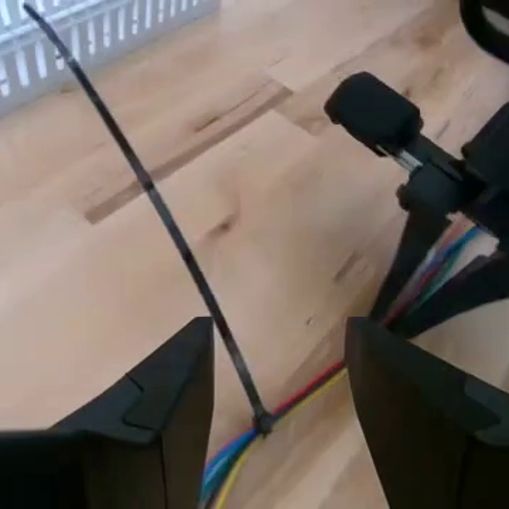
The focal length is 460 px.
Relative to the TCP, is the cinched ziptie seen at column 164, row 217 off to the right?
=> nope
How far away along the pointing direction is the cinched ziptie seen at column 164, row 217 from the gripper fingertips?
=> 0.163 metres more.
